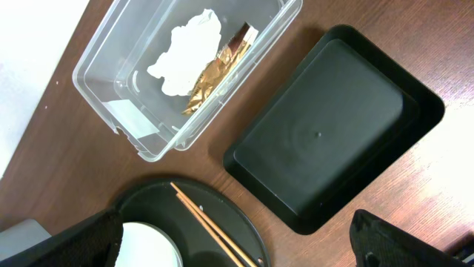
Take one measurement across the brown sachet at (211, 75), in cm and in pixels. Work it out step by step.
Physical size: about 15.5 cm
Edge pixels: (187, 104), (253, 28)
Size in the image = sqrt((253 - 187)^2 + (104 - 28)^2) = 101 px
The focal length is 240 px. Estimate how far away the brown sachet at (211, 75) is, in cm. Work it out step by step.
Depth = focal length * physical size / size in the image = 240 * 15.5 / 101 = 36.8 cm
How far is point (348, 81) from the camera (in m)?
0.362
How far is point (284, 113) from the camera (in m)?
0.392
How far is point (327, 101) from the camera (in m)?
0.373
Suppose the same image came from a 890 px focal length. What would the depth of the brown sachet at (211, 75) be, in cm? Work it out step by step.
Depth = focal length * physical size / size in the image = 890 * 15.5 / 101 = 136.6 cm
